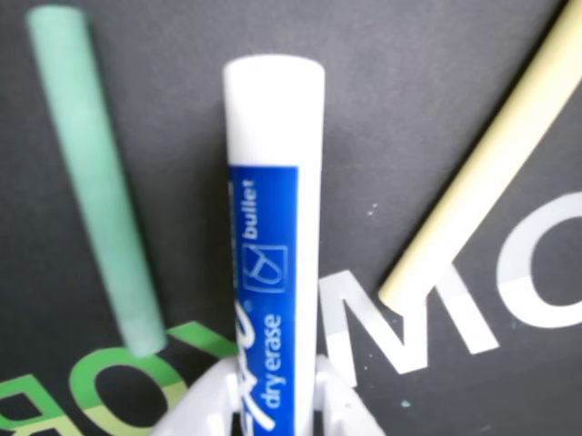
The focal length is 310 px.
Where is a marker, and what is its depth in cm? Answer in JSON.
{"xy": [274, 91], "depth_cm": 5.2}
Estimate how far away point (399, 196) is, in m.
0.077
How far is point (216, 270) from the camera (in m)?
0.086
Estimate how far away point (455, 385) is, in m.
0.098
